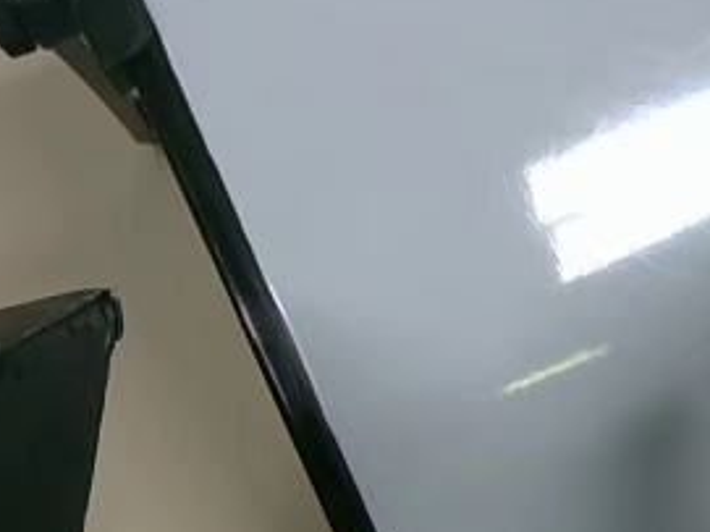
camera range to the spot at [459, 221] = 13.2 cm
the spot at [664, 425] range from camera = 12.4 cm
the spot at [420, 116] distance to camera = 13.6 cm
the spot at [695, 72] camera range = 13.4 cm
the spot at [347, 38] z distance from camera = 14.0 cm
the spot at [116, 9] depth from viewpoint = 13.8 cm
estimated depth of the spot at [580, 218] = 13.1 cm
